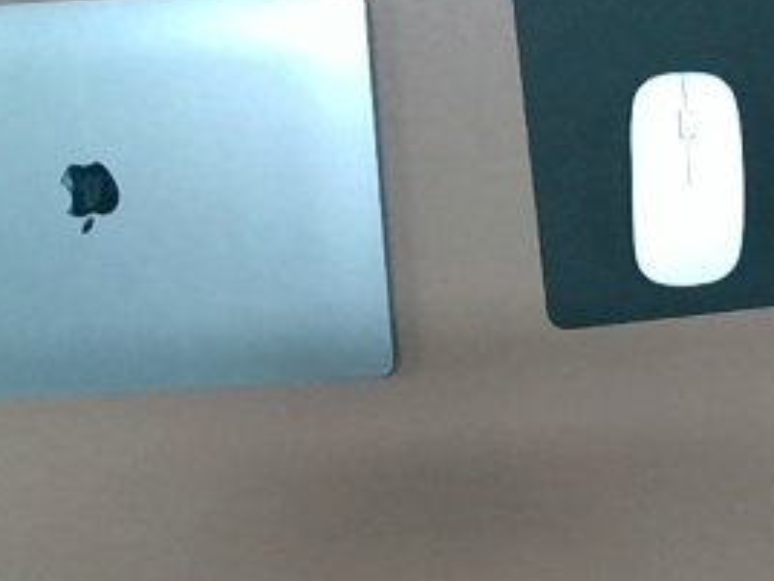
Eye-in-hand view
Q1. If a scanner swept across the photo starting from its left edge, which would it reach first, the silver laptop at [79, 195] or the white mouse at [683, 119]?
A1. the silver laptop

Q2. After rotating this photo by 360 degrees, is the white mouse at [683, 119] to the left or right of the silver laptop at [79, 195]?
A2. right

